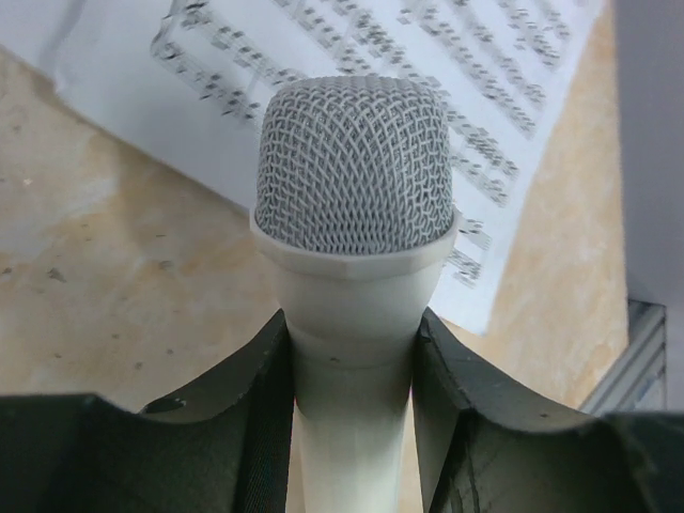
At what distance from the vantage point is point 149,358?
0.147m

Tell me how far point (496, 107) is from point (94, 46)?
17.7 cm

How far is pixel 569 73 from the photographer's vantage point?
26.0 cm

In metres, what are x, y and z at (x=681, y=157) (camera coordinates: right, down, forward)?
(0.267, -0.078, 0.352)

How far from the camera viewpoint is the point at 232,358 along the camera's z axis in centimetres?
10.0

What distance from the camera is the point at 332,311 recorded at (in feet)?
0.323

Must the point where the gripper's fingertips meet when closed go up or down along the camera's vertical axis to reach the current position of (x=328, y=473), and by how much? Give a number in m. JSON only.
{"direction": "down", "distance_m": 0.047}

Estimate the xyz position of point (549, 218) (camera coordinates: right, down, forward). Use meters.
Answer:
(0.128, -0.023, 0.279)

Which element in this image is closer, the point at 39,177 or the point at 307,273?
the point at 307,273

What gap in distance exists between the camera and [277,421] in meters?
0.099

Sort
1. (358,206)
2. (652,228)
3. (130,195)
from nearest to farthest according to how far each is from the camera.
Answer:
(358,206)
(130,195)
(652,228)

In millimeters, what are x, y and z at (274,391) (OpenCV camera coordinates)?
(-14, 28, 96)

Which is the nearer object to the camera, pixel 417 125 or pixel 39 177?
pixel 417 125

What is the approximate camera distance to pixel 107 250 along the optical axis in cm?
13.5

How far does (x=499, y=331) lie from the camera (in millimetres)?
266

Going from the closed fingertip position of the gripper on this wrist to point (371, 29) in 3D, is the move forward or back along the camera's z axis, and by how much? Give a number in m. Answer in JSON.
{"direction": "forward", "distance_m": 0.027}

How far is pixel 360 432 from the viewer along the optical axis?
0.128m

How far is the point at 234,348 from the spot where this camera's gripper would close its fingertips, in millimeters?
47

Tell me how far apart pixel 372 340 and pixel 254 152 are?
0.082m

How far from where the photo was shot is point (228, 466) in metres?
0.062

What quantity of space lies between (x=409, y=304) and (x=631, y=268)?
0.422 metres

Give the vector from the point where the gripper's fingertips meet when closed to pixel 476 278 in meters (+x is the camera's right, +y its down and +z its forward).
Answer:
(0.064, -0.008, 0.085)

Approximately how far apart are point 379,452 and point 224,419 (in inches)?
3.41

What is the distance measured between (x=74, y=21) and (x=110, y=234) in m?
0.056

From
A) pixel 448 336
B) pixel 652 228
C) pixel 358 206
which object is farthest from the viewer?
pixel 652 228

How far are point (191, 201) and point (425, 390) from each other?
0.302 feet

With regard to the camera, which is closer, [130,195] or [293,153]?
[293,153]
